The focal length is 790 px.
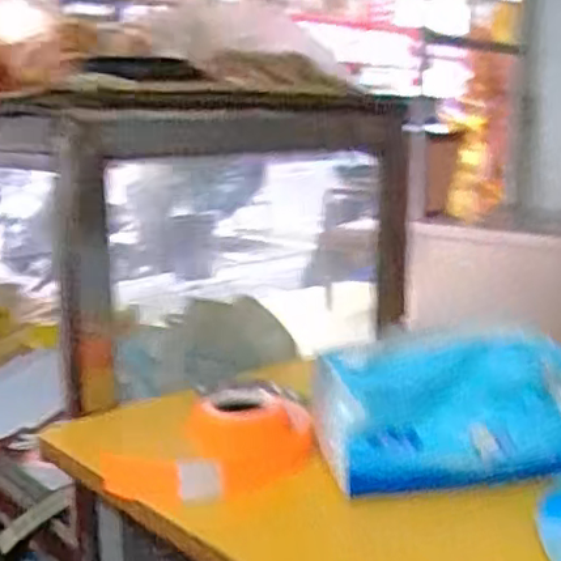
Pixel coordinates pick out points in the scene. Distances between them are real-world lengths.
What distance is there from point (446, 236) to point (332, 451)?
2463 millimetres

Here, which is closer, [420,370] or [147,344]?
[420,370]

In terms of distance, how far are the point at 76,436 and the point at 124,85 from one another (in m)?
0.251

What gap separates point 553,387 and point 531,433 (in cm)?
3.0

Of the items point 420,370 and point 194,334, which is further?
point 194,334

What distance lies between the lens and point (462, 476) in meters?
0.442

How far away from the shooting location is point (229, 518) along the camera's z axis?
0.447 m

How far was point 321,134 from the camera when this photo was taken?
704mm

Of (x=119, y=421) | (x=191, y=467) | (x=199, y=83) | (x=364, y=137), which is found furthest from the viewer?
(x=364, y=137)

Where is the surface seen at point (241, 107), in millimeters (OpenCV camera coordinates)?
(-31, -136, 634)

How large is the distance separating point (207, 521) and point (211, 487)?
0.019 metres

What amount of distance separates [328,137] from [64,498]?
0.380 m

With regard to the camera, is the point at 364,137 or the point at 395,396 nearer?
the point at 395,396

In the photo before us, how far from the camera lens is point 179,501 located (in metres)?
0.438

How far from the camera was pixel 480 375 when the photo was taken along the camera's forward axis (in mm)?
453

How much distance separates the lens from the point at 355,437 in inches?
17.29

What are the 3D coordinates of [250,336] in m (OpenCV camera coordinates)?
(-0.029, 0.054, 0.765)

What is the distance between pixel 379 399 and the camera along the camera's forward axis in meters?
0.448

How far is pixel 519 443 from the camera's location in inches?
17.65

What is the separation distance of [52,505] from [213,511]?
246 mm

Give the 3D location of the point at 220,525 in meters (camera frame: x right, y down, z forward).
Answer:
(-0.034, 0.138, 0.445)

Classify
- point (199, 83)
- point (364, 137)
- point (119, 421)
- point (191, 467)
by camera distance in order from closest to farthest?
point (191, 467), point (119, 421), point (199, 83), point (364, 137)

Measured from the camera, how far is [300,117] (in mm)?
669
